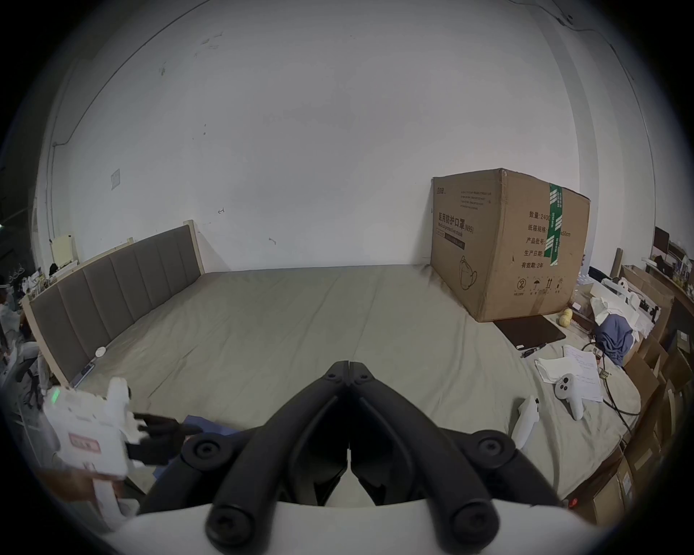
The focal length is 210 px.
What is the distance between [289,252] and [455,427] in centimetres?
113.9

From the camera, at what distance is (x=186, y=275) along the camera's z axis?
3.466ft

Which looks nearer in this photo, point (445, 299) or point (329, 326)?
point (329, 326)

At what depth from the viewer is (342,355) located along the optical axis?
0.514m

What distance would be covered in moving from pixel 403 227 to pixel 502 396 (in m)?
0.945

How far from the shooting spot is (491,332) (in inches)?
21.33

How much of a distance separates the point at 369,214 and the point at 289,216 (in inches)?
17.63

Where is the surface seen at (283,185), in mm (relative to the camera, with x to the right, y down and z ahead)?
(-350, -511, 1037)

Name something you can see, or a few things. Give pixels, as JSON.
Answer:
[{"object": "shirt", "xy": [209, 425]}, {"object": "padded headboard", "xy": [112, 289]}, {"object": "black mat", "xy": [529, 332]}]

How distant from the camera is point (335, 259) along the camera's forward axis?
118.9cm

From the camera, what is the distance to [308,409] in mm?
68

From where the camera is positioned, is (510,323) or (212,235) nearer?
(510,323)

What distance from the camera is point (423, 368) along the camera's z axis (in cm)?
45.1

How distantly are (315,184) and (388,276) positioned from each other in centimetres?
62.2

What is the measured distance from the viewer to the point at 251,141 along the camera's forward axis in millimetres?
932

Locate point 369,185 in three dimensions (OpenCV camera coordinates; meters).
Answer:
(0.120, -0.491, 1.016)

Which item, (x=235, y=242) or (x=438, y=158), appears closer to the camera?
(x=438, y=158)

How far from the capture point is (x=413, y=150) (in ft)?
3.020
